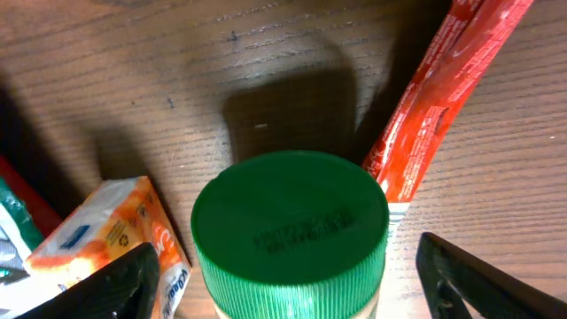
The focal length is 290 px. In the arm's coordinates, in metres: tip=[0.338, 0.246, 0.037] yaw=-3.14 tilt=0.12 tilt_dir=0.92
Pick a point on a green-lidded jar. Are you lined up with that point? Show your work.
Green-lidded jar: pixel (290, 216)
Going straight down, the gripper lands at: (288, 180)
Error right in the image ≈ 0.002 m
Error up in the image ≈ 0.017 m (as if seen from straight overhead; perspective puts the point's pixel below the landing spot)
Image right, in the arm's axes = (cos(yaw), sin(yaw)) = (cos(-3.14), sin(-3.14)) = (-1.000, -0.002)
Image up, in the arm's axes = (-sin(yaw), cos(yaw)) = (0.002, -1.000)
Move = error right * image right + error up * image up = 0.002 * (-1.000, -0.002) + 0.017 * (0.002, -1.000) = (-0.002, -0.017) m
New position = tip + move = (0.338, 0.246) + (-0.002, -0.017) = (0.336, 0.229) m
Length of the move = sqrt((-0.002)^2 + (-0.017)^2) = 0.017 m
Lined up (within 0.02 m)? 0.017 < 0.02, so yes
